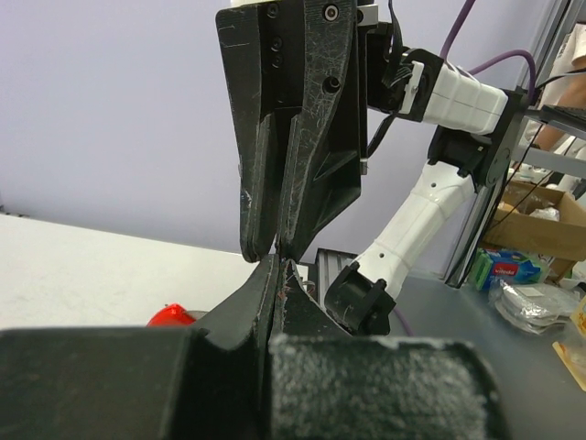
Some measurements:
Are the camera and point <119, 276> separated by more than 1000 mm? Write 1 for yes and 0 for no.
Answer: 0
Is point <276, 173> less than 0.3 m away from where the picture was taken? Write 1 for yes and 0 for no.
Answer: 1
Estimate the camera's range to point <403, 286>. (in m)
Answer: 0.758
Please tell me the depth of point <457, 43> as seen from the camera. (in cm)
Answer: 61.5
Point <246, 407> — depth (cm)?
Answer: 5.9
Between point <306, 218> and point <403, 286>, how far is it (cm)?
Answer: 65.3
